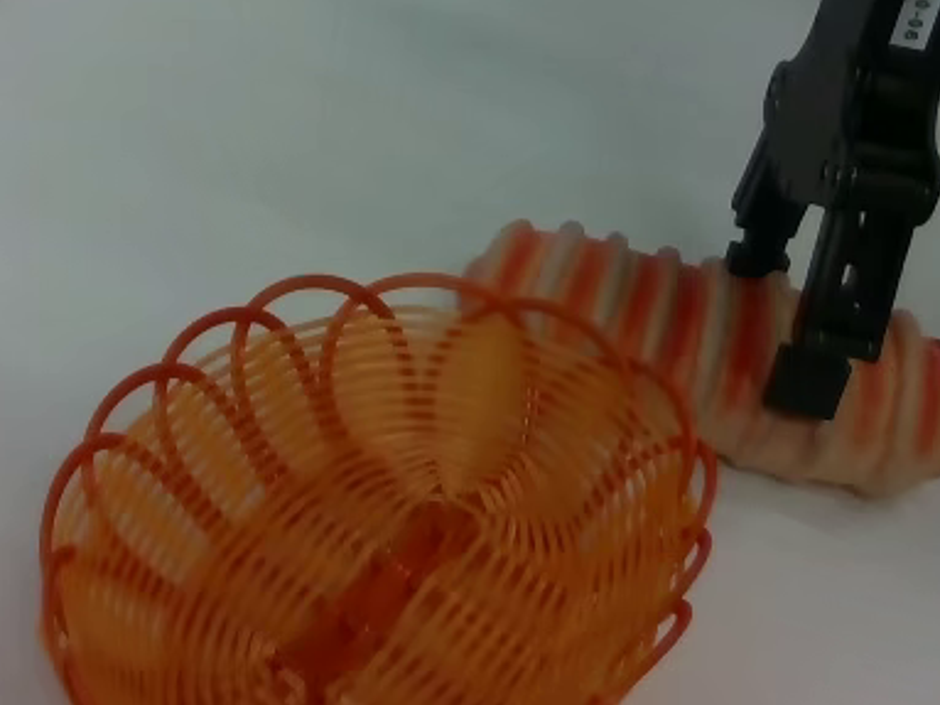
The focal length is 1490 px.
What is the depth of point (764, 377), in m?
0.407
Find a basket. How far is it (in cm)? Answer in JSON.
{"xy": [379, 556], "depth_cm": 35.5}
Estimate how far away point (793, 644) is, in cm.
36.6
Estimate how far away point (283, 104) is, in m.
0.561
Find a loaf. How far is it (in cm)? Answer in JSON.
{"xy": [705, 325], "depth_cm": 41.7}
